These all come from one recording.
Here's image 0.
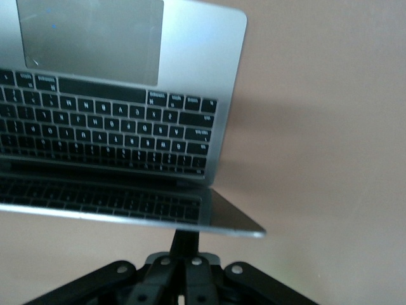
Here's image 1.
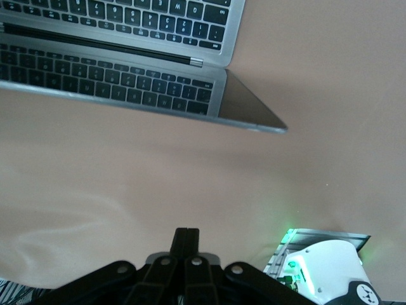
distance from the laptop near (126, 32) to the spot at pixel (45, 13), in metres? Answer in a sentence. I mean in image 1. The spot at pixel (45, 13) lies at a distance from the laptop near (126, 32) of about 0.084 m.
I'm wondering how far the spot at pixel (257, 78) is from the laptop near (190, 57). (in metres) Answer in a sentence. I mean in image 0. A string stretched from the laptop near (190, 57) to the spot at pixel (257, 78) would measure 0.080 m.
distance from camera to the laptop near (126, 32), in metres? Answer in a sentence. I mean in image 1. The camera's distance to the laptop near (126, 32) comes out to 0.274 m.
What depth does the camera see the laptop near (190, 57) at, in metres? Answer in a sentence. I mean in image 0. The distance between the lens and the laptop near (190, 57) is 0.260 m.
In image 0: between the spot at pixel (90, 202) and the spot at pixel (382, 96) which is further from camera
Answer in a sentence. Measured from the camera, the farther of the spot at pixel (90, 202) and the spot at pixel (382, 96) is the spot at pixel (382, 96).
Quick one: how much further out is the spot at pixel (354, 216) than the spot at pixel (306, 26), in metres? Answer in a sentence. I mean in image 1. The depth of the spot at pixel (354, 216) exceeds that of the spot at pixel (306, 26) by 0.206 m.
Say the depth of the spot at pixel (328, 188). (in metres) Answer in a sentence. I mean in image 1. The spot at pixel (328, 188) appears at a camera distance of 0.446 m.
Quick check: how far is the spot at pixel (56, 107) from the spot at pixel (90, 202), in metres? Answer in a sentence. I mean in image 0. The spot at pixel (56, 107) and the spot at pixel (90, 202) are 0.139 m apart.
